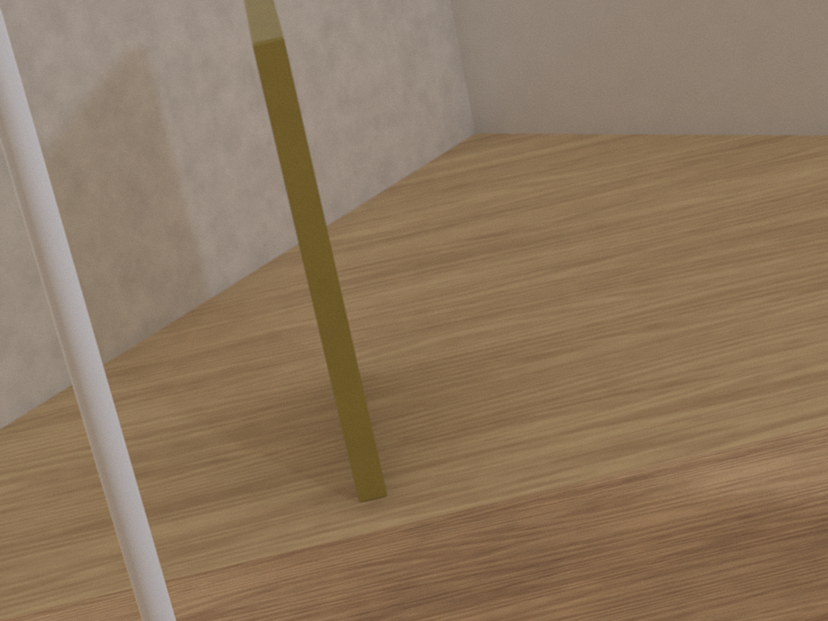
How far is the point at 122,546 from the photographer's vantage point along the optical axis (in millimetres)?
469

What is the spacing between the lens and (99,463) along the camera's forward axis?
1.507 feet

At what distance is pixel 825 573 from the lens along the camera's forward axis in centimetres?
68.4

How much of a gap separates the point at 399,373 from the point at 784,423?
0.784 meters

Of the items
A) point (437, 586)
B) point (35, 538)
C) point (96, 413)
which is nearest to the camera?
point (96, 413)

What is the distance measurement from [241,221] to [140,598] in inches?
133.31

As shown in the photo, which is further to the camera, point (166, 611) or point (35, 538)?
point (35, 538)

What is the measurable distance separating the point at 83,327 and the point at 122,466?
0.134ft

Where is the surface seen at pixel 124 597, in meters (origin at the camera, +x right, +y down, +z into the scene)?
(-0.132, 0.131, 0.777)

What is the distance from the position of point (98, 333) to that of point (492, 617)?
2.884 meters

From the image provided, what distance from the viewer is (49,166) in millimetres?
3369

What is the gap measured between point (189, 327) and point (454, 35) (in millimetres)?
1265

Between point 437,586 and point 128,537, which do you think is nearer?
point 128,537

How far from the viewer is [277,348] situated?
342.1 centimetres

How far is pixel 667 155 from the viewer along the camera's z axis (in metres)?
4.072

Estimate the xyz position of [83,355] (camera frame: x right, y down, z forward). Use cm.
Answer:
(-8.7, 1.2, 44.7)

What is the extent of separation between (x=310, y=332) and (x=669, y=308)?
2.414 feet

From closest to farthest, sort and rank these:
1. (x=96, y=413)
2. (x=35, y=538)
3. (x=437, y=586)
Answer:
(x=96, y=413) → (x=437, y=586) → (x=35, y=538)

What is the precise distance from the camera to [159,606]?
1.560 ft

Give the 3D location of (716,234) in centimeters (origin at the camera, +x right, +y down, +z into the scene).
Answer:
(62.6, -15.7, 352.9)

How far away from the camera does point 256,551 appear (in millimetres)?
2655

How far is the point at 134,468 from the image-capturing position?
9.924 ft
